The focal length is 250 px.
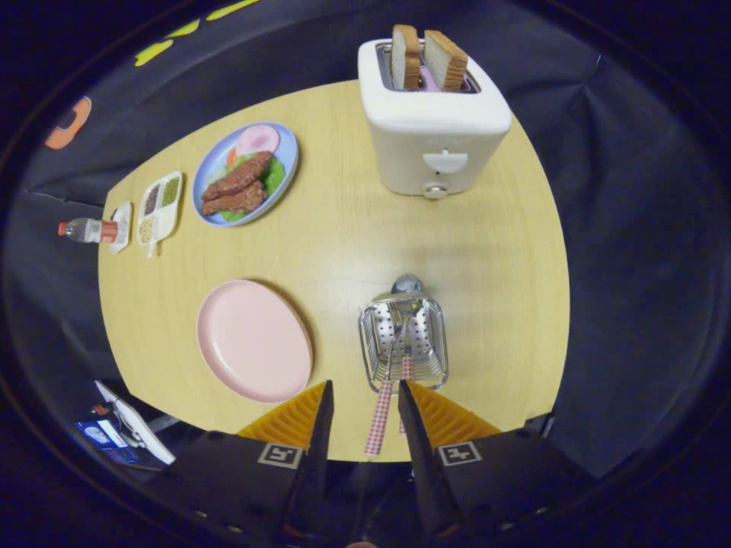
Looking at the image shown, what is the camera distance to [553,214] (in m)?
0.29

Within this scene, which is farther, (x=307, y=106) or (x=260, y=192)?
(x=307, y=106)

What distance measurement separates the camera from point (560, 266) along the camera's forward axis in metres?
0.28

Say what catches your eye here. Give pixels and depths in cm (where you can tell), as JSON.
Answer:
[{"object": "wire cutlery holder", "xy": [432, 346]}, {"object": "shiny spoon bowl", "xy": [406, 284], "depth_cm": 30.2}, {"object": "pink plate", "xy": [253, 340], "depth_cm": 32.8}, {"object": "white toaster", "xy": [432, 129], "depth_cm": 15.0}, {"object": "small bottle", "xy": [85, 230]}, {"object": "divided white dish", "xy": [158, 207]}]

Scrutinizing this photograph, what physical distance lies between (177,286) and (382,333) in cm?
38.3

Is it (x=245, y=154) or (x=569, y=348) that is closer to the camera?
(x=569, y=348)

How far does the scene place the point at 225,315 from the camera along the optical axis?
33.3 cm

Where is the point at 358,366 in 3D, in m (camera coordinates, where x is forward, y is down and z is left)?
(0.313, 0.144, 0.011)

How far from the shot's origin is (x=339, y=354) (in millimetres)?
317

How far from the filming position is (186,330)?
13.88 inches

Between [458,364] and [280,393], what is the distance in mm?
264

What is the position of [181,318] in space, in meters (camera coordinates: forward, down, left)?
(0.355, 0.093, 0.345)

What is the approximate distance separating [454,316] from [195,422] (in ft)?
2.01

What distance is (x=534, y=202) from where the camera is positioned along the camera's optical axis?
293 mm

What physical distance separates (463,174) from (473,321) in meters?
0.21

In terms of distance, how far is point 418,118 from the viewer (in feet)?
0.48

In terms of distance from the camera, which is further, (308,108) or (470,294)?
(308,108)

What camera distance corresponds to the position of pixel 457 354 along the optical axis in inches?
11.66
